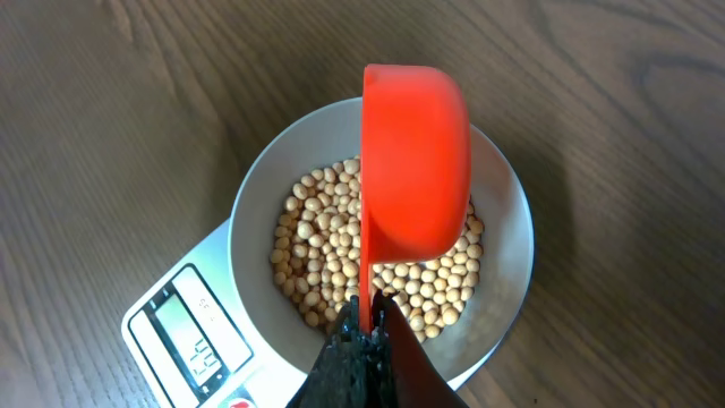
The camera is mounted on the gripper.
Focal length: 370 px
1. If only the right half of the picture were kept, would the display be cropped out?
Yes
2. Which side should I shove the display from, right or left, so it slides out of the frame across the more distant side edge?
Left
